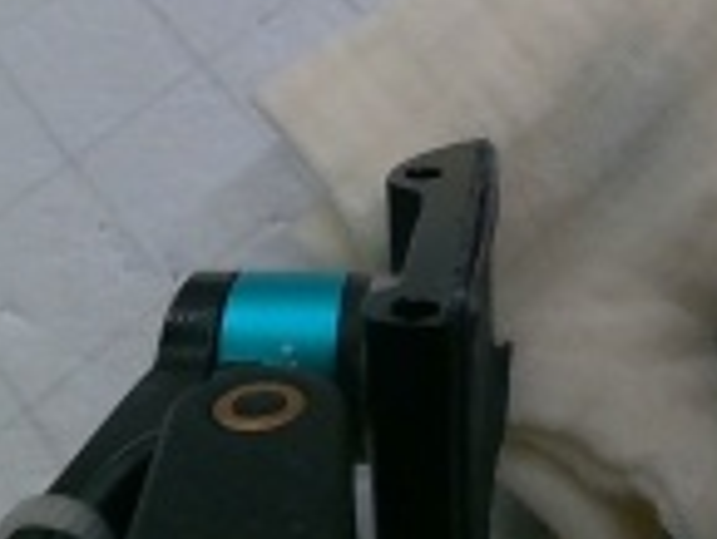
How far does the camera sit from the spot at pixel (56, 259)?
Options: 6.3 cm | 13.2 cm | 27.7 cm
13.2 cm
Give me the range from the camera to the spot at pixel (313, 378).
Options: 7.4 cm | 11.3 cm
7.4 cm
Guess how far the spot at pixel (600, 363) is from the lens.
Options: 5.7 cm | 9.7 cm
9.7 cm
What distance separates the spot at pixel (694, 145) from the spot at pixel (32, 417)?
Options: 7.7 cm | 17.0 cm | 37.2 cm | 81.4 cm
7.7 cm
